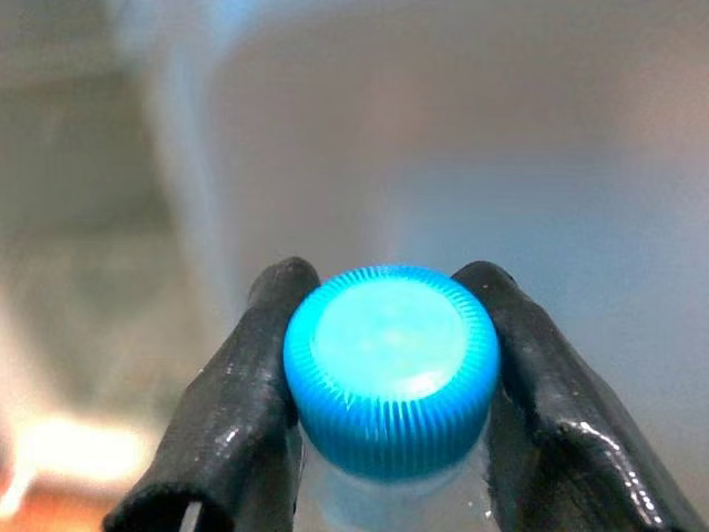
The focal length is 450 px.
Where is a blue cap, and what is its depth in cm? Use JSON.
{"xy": [392, 349], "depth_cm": 6.5}
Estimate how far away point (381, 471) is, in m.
0.06
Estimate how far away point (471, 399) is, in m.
0.06
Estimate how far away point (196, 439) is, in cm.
5.5
